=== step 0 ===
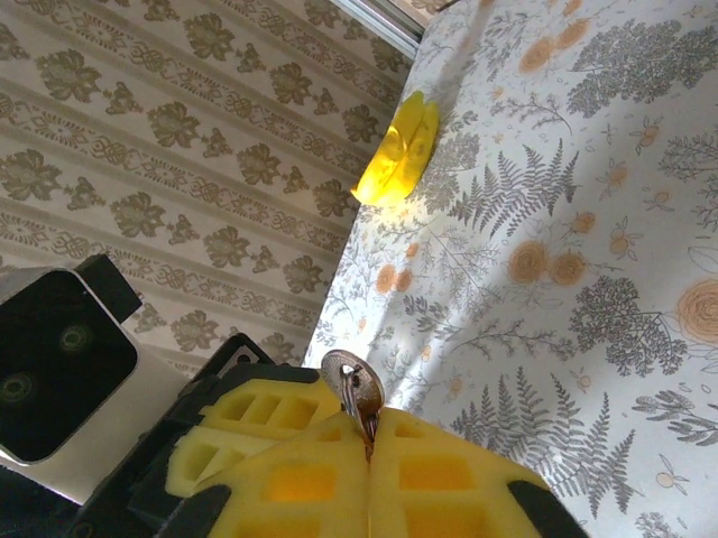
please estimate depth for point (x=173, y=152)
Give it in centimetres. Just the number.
64.0
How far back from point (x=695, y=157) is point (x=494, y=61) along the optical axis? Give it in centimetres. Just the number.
23.0
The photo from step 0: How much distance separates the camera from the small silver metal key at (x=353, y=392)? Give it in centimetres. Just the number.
8.8
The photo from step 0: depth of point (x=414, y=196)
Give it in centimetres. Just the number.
57.7
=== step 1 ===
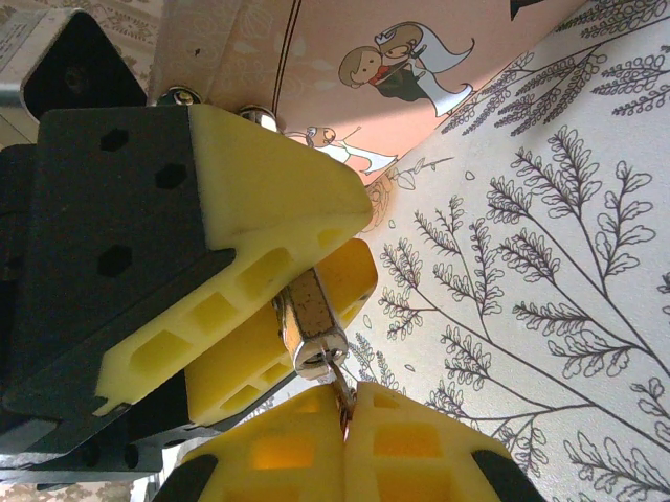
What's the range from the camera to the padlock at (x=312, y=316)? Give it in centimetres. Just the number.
8.3
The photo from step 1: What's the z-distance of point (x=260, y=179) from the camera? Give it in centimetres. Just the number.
7.4
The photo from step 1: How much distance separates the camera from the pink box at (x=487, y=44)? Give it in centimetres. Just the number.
10.7
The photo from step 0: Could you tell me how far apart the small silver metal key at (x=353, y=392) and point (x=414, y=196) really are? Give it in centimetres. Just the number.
50.8
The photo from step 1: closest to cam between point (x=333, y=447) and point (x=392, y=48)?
point (x=333, y=447)
